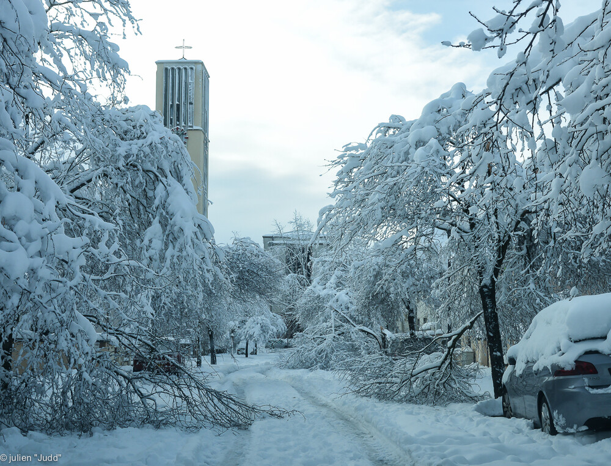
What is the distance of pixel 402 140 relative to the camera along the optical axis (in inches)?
444

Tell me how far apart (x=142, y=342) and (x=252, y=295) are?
56.6 ft

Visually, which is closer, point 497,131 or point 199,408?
point 497,131

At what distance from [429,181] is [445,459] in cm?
584

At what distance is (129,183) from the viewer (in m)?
9.86

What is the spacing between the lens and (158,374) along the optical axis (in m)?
8.15

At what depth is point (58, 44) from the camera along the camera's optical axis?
891cm

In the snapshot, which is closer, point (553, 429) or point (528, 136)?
point (528, 136)

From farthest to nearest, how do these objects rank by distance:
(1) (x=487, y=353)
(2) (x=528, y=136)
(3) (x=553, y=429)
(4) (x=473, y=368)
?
1. (1) (x=487, y=353)
2. (4) (x=473, y=368)
3. (3) (x=553, y=429)
4. (2) (x=528, y=136)

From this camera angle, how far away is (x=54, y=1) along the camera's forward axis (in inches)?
352

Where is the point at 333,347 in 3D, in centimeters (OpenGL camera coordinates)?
(137, -562, -2591)

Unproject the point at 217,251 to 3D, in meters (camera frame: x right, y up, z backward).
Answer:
(-1.84, -0.39, -10.95)

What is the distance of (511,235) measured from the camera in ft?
32.4

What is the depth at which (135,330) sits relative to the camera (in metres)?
7.63

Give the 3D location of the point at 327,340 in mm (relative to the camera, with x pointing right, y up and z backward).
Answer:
(1068, -5279, -25859)

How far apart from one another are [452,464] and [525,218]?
658 cm

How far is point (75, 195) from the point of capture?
963cm

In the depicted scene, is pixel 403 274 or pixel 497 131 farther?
pixel 403 274

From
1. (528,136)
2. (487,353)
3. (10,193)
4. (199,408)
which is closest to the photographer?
(10,193)

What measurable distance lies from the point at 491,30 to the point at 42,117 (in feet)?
14.8

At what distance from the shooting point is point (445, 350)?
1197 centimetres

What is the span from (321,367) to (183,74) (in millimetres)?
63136

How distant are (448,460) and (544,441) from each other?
1530mm
